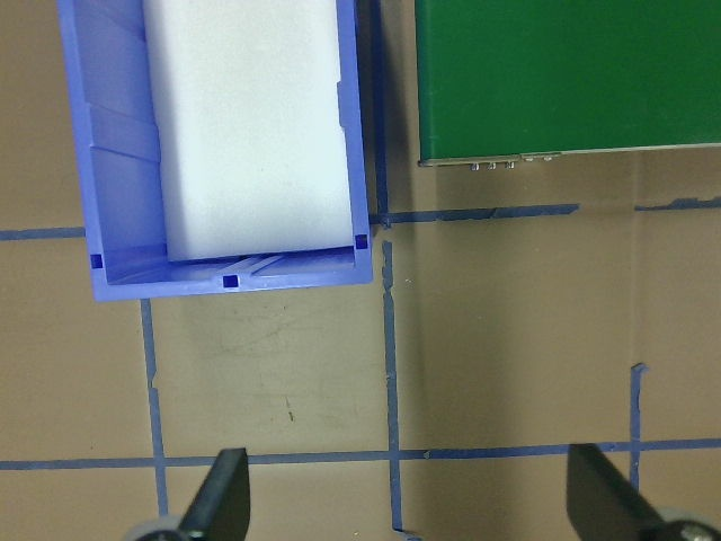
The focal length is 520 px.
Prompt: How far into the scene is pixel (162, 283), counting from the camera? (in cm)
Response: about 38.0 centimetres

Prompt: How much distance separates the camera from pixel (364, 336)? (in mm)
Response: about 515 millimetres

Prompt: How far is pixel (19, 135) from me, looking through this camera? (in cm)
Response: about 50.5 centimetres

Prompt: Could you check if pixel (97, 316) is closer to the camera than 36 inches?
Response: yes

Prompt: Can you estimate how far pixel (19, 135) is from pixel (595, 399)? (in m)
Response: about 0.619 metres

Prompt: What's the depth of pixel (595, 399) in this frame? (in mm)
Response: about 513 millimetres

